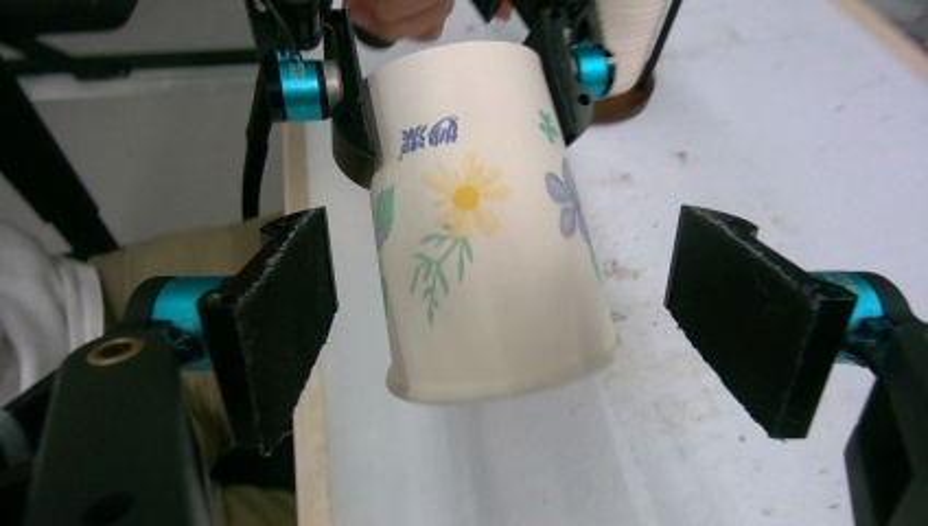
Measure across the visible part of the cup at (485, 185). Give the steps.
True span ≈ 9.4 cm
Endpoints: (472, 42), (505, 393)
Apparent span = √((505 − 472)² + (393 − 42)²) = 353 px
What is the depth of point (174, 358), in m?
0.064
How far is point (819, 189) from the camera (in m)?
0.328
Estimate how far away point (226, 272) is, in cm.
37.5
